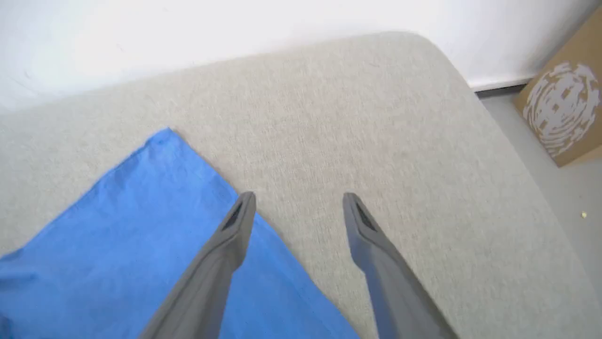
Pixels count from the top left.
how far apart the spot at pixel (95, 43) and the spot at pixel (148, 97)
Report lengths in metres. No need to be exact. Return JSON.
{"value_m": 0.24}
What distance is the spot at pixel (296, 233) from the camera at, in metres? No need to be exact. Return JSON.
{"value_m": 0.22}
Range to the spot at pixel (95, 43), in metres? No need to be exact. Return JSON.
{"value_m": 0.44}
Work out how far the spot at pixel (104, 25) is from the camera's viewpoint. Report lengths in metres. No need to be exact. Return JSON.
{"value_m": 0.41}
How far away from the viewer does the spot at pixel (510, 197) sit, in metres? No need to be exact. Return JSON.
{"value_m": 0.23}
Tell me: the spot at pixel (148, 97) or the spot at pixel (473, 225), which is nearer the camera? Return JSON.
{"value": "spot at pixel (473, 225)"}
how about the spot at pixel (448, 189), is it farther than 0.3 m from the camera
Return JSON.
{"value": false}
